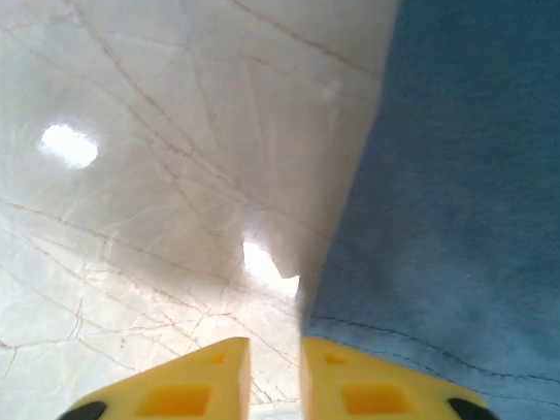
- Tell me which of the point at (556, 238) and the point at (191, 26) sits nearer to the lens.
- the point at (191, 26)
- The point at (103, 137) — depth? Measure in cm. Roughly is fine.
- 8 centimetres
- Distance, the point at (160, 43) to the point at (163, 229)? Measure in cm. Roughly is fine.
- 4 centimetres
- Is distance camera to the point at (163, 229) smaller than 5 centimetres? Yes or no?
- no
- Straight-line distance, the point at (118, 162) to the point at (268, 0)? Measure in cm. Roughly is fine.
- 5 centimetres
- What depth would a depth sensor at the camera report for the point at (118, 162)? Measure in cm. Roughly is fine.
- 9 centimetres
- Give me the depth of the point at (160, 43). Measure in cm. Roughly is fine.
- 8 centimetres
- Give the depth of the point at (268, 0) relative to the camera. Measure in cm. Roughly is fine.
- 8 centimetres
